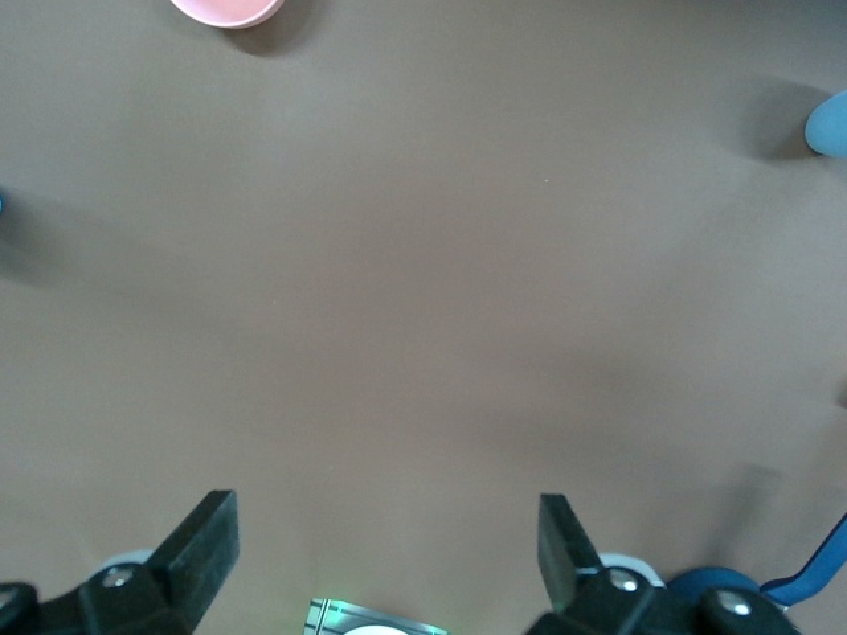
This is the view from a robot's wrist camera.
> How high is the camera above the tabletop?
about 58.0 cm
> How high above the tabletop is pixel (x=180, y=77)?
about 0.0 cm
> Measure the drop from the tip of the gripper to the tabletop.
about 43.7 cm
